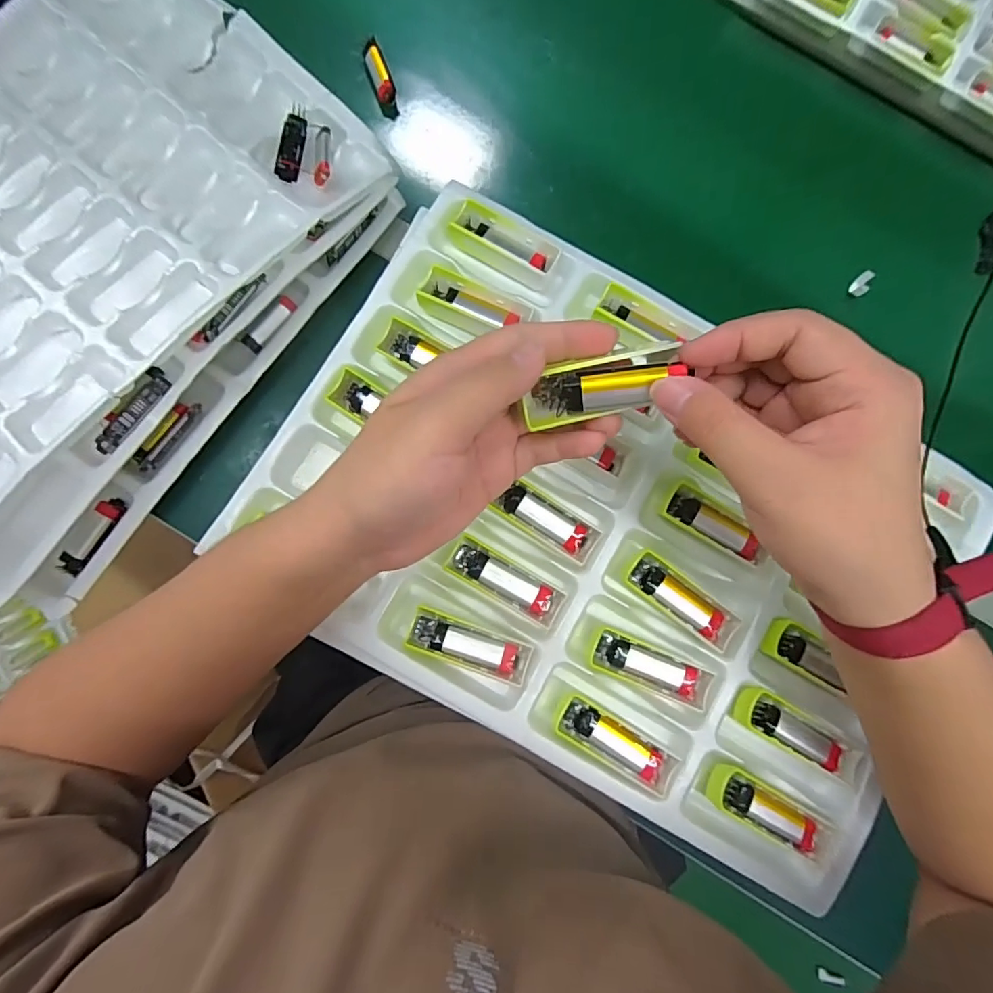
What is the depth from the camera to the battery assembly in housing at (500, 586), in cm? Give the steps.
Edge pixels: (454, 550), (557, 612)
Physical size parallel to the image plane ≈ 7.9 cm
Size in pixels = √((557 - 454)² + (612 - 550)²) = 120 px
Focal length ≈ 510 px
Distance = focal length · physical size / size in pixels = 510 · 7.9 / 120 = 33.6 cm
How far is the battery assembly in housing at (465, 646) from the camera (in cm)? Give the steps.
Edge pixels: (412, 625), (522, 667)
Physical size parallel to the image plane ≈ 7.6 cm
Size in pixels = √((522 - 412)² + (667 - 625)²) = 118 px
Distance = focal length · physical size / size in pixels = 510 · 7.6 / 118 = 32.8 cm
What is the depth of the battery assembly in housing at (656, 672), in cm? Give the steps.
Edge pixels: (595, 645), (703, 690)
Physical size parallel to the image plane ≈ 7.7 cm
Size in pixels = √((703 - 595)² + (690 - 645)²) = 117 px
Distance = focal length · physical size / size in pixels = 510 · 7.7 / 117 = 33.6 cm
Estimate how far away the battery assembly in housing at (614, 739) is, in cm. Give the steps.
Edge pixels: (563, 709), (668, 774)
Physical size parallel to the image plane ≈ 7.9 cm
Size in pixels = √((668 - 563)² + (774 - 709)²) = 123 px
Distance = focal length · physical size / size in pixels = 510 · 7.9 / 123 = 32.8 cm
